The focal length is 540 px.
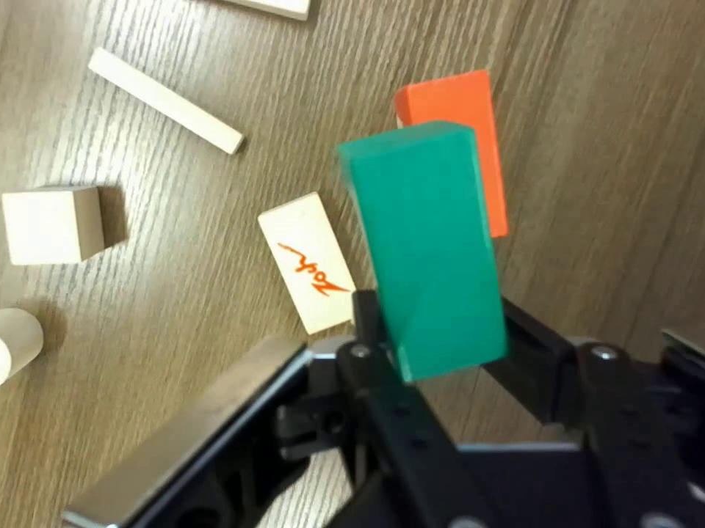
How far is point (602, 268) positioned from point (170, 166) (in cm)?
21.2

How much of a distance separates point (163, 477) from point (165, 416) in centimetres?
20.4

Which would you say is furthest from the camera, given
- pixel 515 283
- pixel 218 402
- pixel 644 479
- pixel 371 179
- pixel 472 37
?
pixel 515 283

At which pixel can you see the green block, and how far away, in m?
(426, 242), 0.132 m

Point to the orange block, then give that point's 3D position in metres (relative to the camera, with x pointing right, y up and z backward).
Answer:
[452,99], at (0.035, 0.058, -0.189)

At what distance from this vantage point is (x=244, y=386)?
110mm

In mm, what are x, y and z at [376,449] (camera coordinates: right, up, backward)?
(4, -32, -93)

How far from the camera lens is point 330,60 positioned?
238mm

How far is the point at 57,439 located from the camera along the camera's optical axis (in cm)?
27.1

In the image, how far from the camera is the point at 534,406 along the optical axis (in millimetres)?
137

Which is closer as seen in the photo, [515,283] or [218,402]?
[218,402]

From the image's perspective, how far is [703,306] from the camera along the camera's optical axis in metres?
0.273

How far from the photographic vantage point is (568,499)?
0.082 meters

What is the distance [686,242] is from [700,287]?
0.082ft

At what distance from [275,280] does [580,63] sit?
0.172m

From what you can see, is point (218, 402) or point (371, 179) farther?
point (371, 179)

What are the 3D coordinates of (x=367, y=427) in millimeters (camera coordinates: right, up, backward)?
(3, -29, -97)

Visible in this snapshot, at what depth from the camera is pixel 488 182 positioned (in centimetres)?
19.6

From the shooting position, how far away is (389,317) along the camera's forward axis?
5.38 inches
